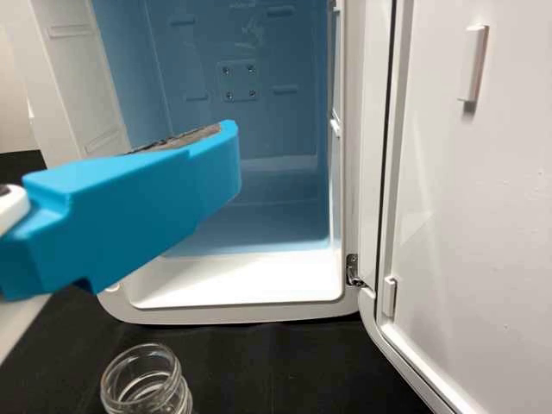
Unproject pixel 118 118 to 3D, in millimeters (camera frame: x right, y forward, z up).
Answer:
(-152, 374, 88)

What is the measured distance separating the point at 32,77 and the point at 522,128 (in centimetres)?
32.1

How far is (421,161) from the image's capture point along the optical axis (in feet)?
0.781

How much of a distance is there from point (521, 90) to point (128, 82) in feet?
1.184

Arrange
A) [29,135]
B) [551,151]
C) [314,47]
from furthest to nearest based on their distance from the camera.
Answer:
1. [29,135]
2. [314,47]
3. [551,151]

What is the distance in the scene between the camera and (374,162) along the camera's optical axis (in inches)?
10.86

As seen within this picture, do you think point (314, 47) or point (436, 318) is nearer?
point (436, 318)

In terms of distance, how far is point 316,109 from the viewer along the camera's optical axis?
502mm

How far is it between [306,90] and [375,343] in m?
0.316

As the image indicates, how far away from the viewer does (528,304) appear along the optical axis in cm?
19.2

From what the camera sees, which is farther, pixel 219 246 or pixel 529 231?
pixel 219 246

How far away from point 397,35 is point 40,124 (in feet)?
0.888

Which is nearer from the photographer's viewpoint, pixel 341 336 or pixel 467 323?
pixel 467 323

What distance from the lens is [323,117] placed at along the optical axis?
19.79 inches

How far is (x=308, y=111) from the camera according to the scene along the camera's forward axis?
503 millimetres

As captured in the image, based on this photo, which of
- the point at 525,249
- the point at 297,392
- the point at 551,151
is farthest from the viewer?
the point at 297,392

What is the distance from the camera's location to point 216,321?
0.387 metres

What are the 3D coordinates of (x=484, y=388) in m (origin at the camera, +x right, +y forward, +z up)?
(0.131, 0.235, -0.112)

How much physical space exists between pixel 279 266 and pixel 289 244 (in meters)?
0.045

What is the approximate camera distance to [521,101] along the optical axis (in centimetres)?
17.2

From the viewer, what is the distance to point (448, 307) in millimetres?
248

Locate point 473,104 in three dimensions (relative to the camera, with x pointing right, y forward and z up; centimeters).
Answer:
(10.3, 19.5, 5.3)

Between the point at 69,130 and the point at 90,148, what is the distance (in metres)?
0.026
